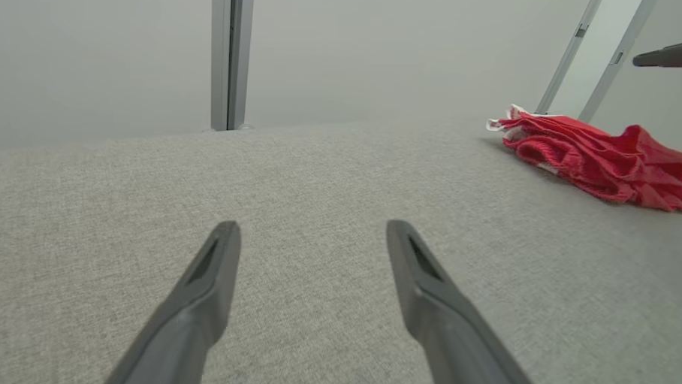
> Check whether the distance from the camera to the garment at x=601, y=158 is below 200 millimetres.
Nope.
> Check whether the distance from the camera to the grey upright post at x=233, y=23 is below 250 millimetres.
Nope.
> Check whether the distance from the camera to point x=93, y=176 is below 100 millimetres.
Nope.
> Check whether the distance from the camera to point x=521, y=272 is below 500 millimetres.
Yep.
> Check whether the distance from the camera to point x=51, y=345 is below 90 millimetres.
Nope.
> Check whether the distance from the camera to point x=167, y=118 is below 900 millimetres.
Yep.
